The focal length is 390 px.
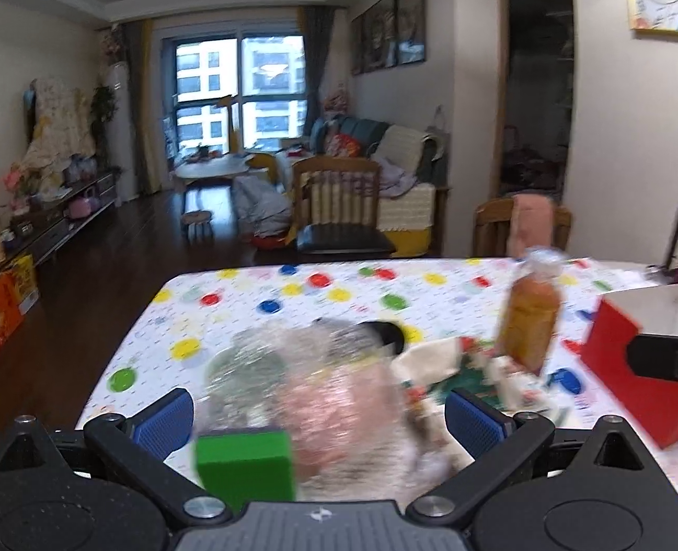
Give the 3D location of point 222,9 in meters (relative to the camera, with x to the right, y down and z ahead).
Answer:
(-1.365, -3.306, 3.850)

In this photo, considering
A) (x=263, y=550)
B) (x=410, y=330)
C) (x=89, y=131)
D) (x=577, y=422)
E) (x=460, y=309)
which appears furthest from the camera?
(x=89, y=131)

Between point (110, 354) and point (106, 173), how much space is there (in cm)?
288.6

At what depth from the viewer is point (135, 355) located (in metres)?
0.489

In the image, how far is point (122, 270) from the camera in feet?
8.068

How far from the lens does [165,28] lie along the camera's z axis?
3817mm

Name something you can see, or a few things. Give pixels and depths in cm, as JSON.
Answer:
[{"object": "green sponge block", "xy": [245, 465], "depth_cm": 22.7}]

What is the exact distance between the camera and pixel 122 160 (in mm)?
4020

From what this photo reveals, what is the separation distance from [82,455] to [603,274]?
98.9cm

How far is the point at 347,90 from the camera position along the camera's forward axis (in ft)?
14.532

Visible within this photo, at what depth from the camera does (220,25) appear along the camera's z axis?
156.08 inches

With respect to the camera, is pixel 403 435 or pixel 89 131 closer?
pixel 403 435

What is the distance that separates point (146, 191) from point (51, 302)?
2.677m

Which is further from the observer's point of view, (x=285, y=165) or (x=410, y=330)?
(x=285, y=165)

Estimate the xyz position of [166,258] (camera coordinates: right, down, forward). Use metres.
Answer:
(-1.251, -0.136, 2.660)

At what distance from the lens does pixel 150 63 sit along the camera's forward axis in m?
3.906

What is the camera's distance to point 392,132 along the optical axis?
2595mm

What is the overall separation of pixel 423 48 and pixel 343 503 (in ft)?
9.291
